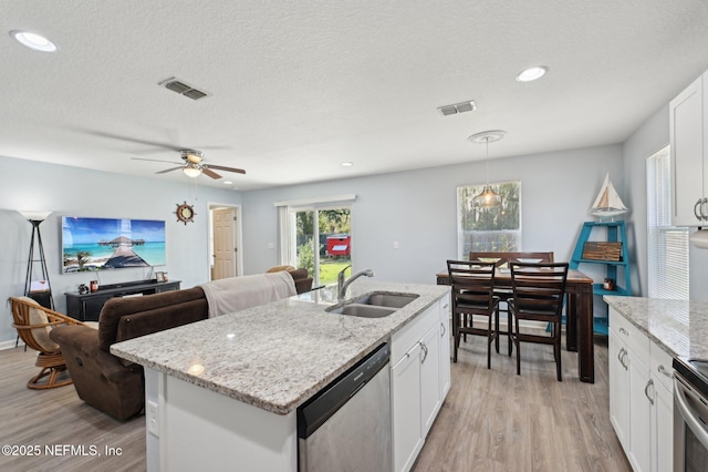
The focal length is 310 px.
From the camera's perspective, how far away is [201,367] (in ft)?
3.36

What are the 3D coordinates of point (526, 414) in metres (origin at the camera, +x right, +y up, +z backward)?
(1.23, -1.27, -2.19)

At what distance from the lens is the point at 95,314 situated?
4172 mm

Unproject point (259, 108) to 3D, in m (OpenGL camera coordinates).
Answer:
(-0.78, 1.06, -2.54)

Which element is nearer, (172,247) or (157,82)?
(157,82)

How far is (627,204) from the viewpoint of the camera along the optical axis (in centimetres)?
363

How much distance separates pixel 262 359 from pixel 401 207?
4.35 m

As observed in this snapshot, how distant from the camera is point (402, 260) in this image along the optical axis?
518cm

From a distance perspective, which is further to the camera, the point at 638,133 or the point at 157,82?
the point at 638,133

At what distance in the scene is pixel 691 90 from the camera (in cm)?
148

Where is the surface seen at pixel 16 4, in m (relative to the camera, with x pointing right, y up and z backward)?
(-1.51, 1.03, -1.38)

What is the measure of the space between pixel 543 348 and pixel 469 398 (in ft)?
5.21

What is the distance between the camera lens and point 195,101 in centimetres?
238

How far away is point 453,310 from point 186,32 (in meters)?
3.04

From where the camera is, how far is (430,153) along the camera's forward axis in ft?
13.3

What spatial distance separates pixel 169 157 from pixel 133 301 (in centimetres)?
253

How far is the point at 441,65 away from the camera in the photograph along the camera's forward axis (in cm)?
195

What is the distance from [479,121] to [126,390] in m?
3.61

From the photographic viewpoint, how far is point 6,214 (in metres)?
3.82

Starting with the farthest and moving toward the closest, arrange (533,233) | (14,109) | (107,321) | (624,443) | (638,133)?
(533,233), (638,133), (14,109), (107,321), (624,443)

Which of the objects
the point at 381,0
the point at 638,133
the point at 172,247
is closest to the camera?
the point at 381,0

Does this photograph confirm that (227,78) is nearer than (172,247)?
Yes

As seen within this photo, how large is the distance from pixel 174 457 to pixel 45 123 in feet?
10.6
